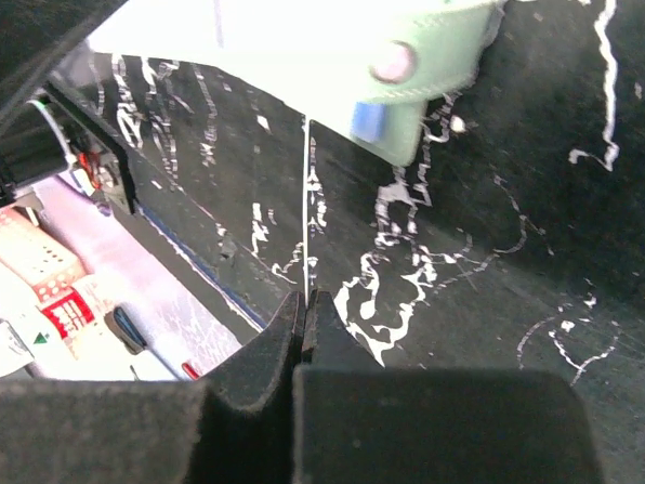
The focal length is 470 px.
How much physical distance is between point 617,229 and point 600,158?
0.067ft

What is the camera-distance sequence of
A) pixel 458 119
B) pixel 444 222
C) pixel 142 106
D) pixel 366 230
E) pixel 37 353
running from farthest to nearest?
pixel 37 353, pixel 142 106, pixel 366 230, pixel 444 222, pixel 458 119

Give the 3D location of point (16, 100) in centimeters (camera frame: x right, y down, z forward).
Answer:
(-8.1, -3.8, 12.6)

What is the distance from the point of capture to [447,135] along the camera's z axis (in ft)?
0.48

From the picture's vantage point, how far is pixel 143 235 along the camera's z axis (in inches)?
16.71

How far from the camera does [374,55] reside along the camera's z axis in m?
0.10

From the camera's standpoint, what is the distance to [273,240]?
25.8 cm

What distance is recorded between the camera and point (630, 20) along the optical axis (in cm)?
9.8

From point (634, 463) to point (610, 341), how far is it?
0.171 ft

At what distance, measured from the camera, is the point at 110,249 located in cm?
54.8

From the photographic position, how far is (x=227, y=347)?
0.41 metres

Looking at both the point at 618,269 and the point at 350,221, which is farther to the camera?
the point at 350,221

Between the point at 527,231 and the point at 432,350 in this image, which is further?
the point at 432,350

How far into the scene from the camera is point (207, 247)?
331mm

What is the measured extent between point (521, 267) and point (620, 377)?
0.149 feet

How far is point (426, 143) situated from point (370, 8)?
4.4 centimetres

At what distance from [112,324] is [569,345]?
713 mm

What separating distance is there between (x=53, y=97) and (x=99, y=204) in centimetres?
12.0

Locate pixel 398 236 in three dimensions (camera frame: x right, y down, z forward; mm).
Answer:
(30, -2, 185)

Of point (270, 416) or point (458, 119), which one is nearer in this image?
point (270, 416)

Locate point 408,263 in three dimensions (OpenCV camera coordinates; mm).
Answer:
(35, 9, 189)

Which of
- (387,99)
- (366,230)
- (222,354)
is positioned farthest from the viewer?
(222,354)

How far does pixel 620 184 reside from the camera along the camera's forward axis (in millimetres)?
116
